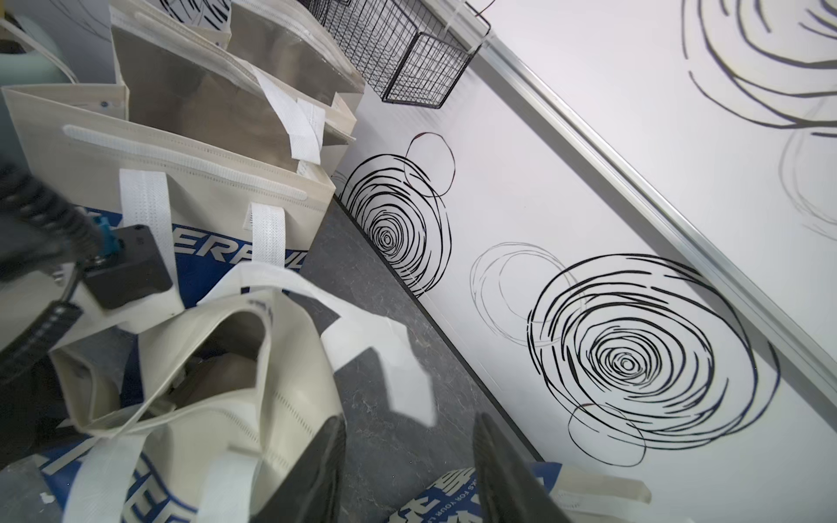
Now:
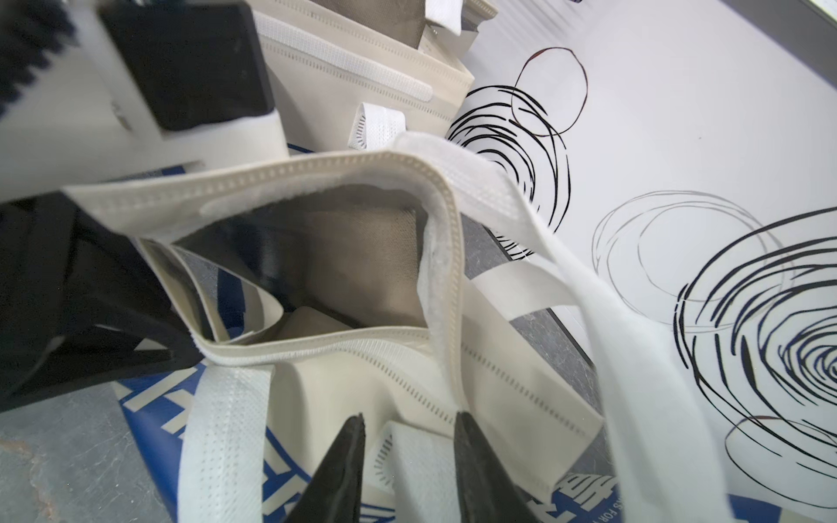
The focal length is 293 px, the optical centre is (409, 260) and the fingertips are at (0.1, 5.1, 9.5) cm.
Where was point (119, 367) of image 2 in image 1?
[43, 443]
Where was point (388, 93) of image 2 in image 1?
[272, 195]
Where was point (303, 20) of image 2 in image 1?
[200, 153]
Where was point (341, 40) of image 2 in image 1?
[232, 165]
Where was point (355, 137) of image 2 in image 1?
[248, 224]
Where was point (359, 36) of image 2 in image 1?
[246, 163]
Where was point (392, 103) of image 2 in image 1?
[276, 201]
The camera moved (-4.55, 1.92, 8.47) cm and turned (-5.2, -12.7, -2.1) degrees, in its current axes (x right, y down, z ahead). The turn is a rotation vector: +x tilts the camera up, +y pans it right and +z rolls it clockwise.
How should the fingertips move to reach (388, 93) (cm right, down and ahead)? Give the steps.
Same point in image 1: (272, 195)
Lens distortion: small, but non-square pixels can throw off triangulation
Depth ≈ 18.6 cm
Right of the camera ≈ -1.3 cm
Down from the camera ≈ -9.9 cm
Offset = (right, down, depth) - fingertips = (-1.3, -9.9, 18.6) - (0.1, 5.1, 9.5) = (-1.4, -15.0, 9.1) cm
Would the fingertips close on that exact spot? no
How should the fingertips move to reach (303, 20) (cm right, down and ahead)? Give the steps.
Same point in image 1: (200, 153)
Lens distortion: small
With the camera's turn undone = (200, 153) rotated by (5.2, 12.7, 2.1) degrees = (284, 131)
Shift in y = 131 - 20 = 111 px
Pixels from centre = 131 - 260 = -129 px
Depth = (focal length · move down - pixels from centre · move ahead) / shift = (293 · 1.92 - (-129) · 8.47) / 111 = (562.56 - (-1092.63)) / 111 = 1655.19 / 111 = 14.9 cm
Right of the camera ≈ -5.4 cm
Down from the camera ≈ -11.4 cm
Offset = (right, down, depth) - fingertips = (-5.4, -11.4, 14.9) - (0.1, 5.1, 9.5) = (-5.5, -16.5, 5.4) cm
Would the fingertips close on that exact spot? no
